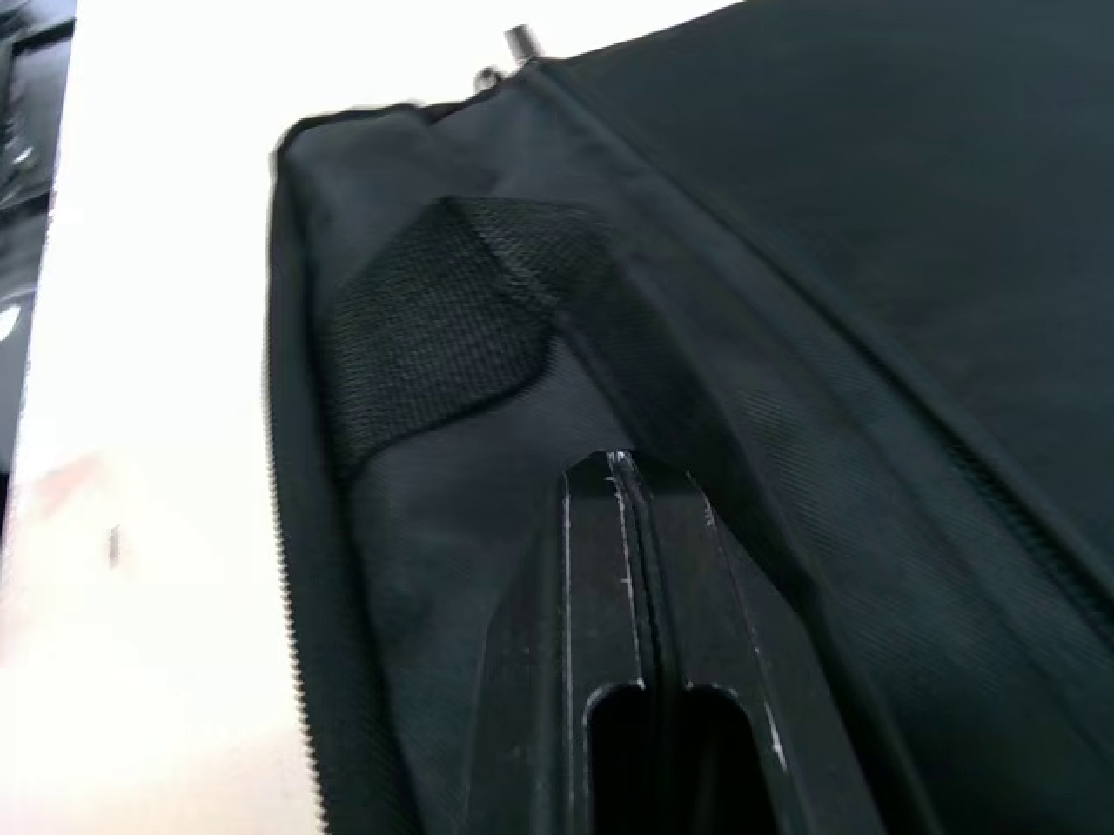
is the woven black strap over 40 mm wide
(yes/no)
Yes.

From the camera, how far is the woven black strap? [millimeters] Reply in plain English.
The camera sees the woven black strap at a depth of 122 mm.

